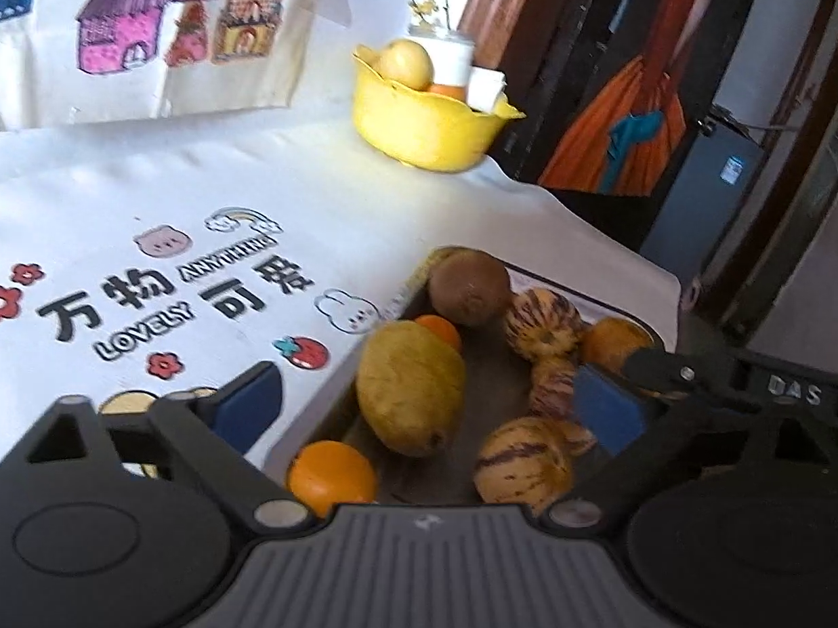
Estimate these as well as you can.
**Question:** If a zoomed-in crop is centered on the kiwi and I want it on the orange at column 327, row 475 instead, which way do I slide the crop, right or left?
**Answer:** Left

**Question:** Trimming the picture strip by strip from its bottom, does the orange at column 327, row 475 survive longer than the kiwi?
**Answer:** No

**Question:** An arm moving in from the image's left side grabs the first object it reaches horizontally. Which is it, the orange at column 327, row 475 or the kiwi?
**Answer:** The orange

**Question:** Suppose someone stood far beyond both objects, looking straight back toward the camera. Which would be farther from them, the kiwi or the orange at column 327, row 475?
**Answer:** The orange

**Question:** Would the kiwi have a smaller row number than the orange at column 327, row 475 in an image array where row 0 is the top?
**Answer:** Yes

